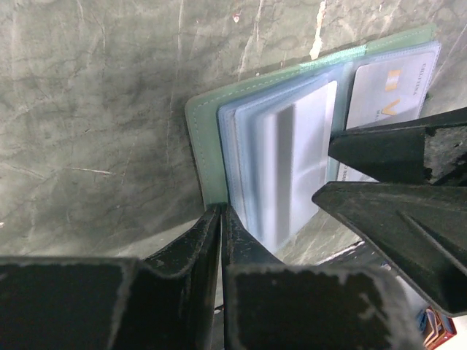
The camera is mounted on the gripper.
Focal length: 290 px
Is the pale VIP card at (x=390, y=87) less than 6 centimeters from the gripper's fingertips?
No

